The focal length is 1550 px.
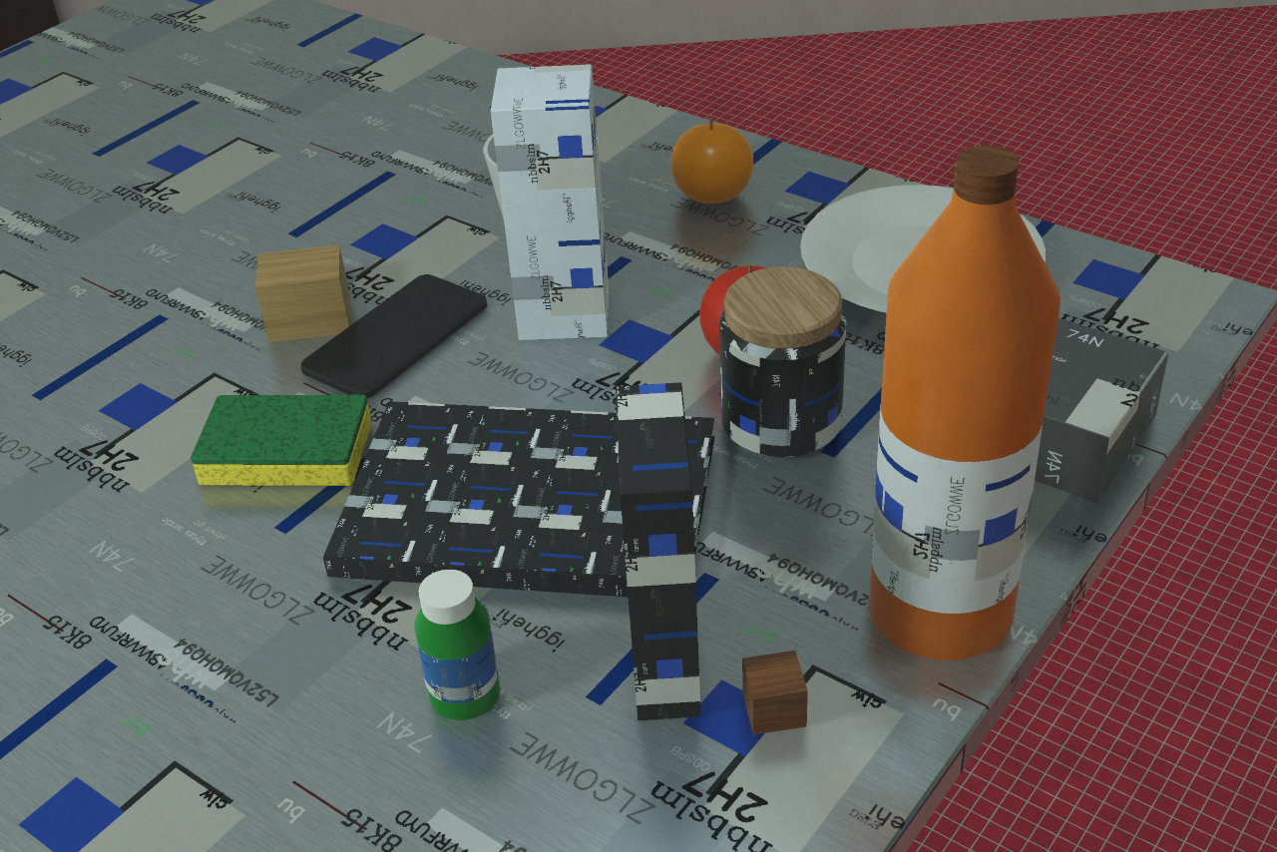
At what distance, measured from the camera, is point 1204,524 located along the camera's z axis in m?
2.27

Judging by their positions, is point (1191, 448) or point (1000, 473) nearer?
point (1000, 473)

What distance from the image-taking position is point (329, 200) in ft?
4.48

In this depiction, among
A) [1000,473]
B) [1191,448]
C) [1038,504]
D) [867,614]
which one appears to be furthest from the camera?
[1191,448]

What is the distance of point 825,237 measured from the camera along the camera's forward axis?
1.25m

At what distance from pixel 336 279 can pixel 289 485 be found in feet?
0.61

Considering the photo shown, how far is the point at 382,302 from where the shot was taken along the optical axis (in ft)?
4.01

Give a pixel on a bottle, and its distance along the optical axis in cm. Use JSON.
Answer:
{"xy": [456, 646], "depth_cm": 86.3}

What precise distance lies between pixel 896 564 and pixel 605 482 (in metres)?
0.23

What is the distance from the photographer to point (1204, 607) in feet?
7.02

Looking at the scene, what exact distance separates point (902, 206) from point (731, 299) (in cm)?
32.1

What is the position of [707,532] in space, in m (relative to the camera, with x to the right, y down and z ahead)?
(0.045, 0.069, 1.013)

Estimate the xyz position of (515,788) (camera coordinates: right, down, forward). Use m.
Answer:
(-0.068, 0.202, 0.861)

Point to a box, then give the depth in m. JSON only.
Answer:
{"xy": [552, 200], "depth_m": 1.109}

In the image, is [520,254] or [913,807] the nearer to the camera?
[913,807]

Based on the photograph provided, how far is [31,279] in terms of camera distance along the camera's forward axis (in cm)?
129.0

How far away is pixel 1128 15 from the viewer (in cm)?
357.0

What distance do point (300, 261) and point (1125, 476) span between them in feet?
2.06

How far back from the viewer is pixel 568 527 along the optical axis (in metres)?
1.00
